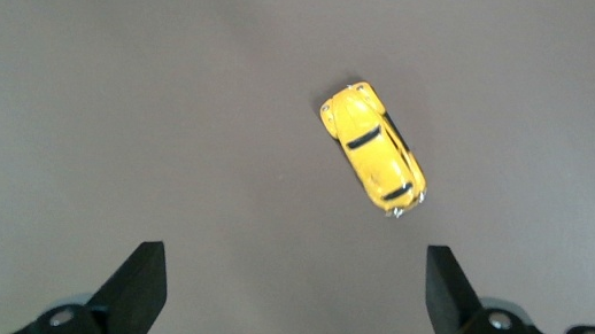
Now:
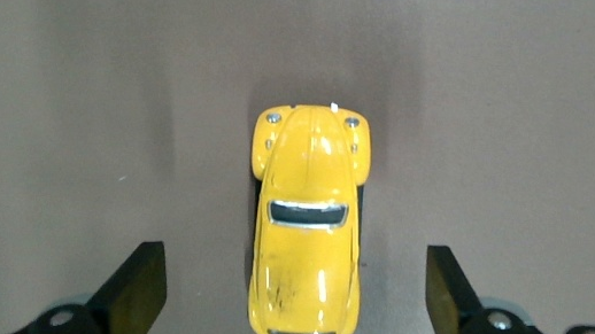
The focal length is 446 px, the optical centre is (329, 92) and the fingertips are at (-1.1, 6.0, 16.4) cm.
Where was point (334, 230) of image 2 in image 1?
[379, 138]
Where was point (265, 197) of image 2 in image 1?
[343, 143]
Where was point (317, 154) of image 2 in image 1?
[353, 111]
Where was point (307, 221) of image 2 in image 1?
[366, 141]
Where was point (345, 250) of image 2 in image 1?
[390, 144]
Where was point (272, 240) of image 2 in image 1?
[356, 157]
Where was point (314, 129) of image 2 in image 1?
[345, 101]
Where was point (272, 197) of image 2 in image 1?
[346, 141]
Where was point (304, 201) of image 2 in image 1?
[360, 134]
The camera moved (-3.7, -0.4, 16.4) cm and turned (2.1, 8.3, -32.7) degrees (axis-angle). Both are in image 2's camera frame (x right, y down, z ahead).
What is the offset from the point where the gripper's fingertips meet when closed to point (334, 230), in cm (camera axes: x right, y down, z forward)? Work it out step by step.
Same point in image 1: (379, 138)
Lens distortion: small
Corrected for the turn = (379, 138) rotated by (-2.1, -8.3, 32.7) degrees = (280, 156)
Parallax in y = 156 − 230 = -74 px
Pixels from centre = 156 − 92 = 64 px
Depth = (focal length × move down − pixels from centre × move ahead) ÷ parallax = (446 × (-0.4) − 64 × 16.4) ÷ (-74) = (-178.4 − 1049.6) ÷ (-74) = -1228 ÷ (-74) = 16.6 cm
Right of the camera = (x − centre x) × depth ÷ focal length = (334 − 329) × 16.6 ÷ 446 = 0.2 cm
Down from the camera = (y − centre y) × depth ÷ focal length = (230 − 92) × 16.6 ÷ 446 = 5.1 cm
From the fingertips = (right, down, depth) − fingertips = (0.2, 5.1, 16.6) − (-1.1, 6.0, 16.4) = (1.3, -0.9, 0.2) cm
Between the fingers? yes
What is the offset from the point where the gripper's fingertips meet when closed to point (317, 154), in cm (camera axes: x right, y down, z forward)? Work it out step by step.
Same point in image 1: (353, 111)
Lens distortion: small
Corrected for the turn = (353, 111) rotated by (-2.1, -8.3, 32.7) degrees = (273, 119)
Parallax in x = 273 − 317 = -44 px
Pixels from centre = 273 − 329 = -56 px
Depth = (focal length × move right − pixels from centre × move ahead) ÷ parallax = (446 × (-3.7) − (-56) × 16.4) ÷ (-44) = (-1650.2 − (-918.4)) ÷ (-44) = -731.8 ÷ (-44) = 16.6 cm
Right of the camera = (x − centre x) × depth ÷ focal length = (317 − 329) × 16.6 ÷ 446 = -0.4 cm
Down from the camera = (y − centre y) × depth ÷ focal length = (154 − 92) × 16.6 ÷ 446 = 2.3 cm
From the fingertips = (right, down, depth) − fingertips = (-0.4, 2.3, 16.6) − (-1.1, 6.0, 16.4) = (0.7, -3.7, 0.2) cm
Between the fingers? no
